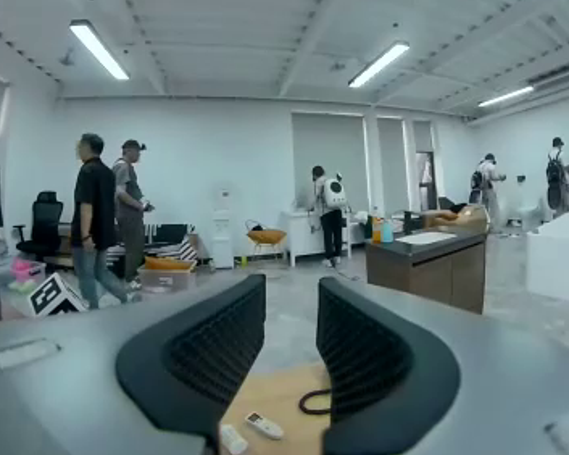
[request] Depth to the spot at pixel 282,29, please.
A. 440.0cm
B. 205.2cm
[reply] B
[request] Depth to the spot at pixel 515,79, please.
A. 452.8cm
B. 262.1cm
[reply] B
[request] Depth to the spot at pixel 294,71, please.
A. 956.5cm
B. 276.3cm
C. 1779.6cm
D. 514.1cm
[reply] B
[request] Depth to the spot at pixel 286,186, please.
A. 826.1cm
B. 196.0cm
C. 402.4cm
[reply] C
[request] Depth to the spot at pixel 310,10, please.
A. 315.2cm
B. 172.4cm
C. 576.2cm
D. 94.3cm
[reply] B
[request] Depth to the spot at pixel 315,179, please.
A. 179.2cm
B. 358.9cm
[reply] B
